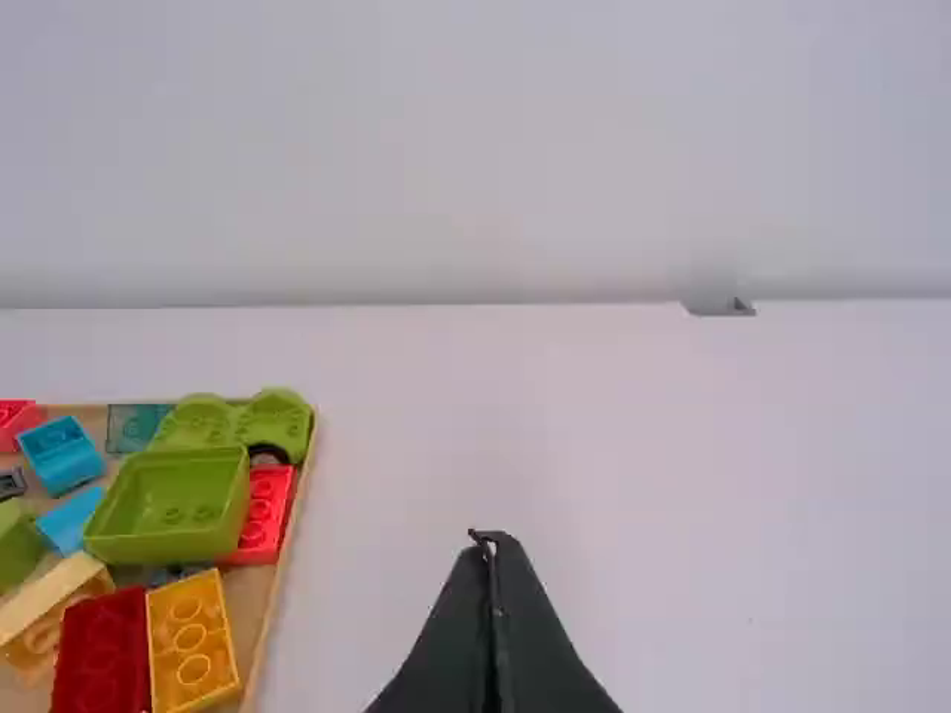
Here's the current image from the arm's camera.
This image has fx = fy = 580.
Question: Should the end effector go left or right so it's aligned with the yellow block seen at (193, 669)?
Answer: left

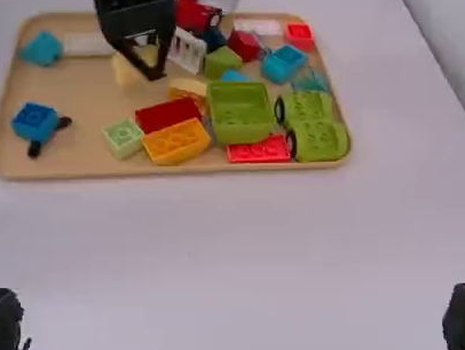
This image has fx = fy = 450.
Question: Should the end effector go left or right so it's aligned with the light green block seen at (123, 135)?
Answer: left

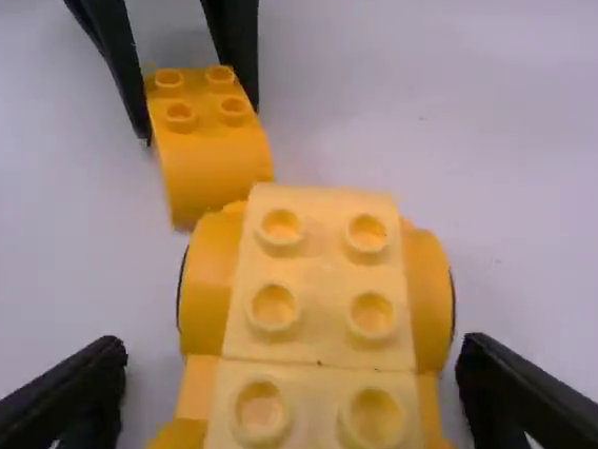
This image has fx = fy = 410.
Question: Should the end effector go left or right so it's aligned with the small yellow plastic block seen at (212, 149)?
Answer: left

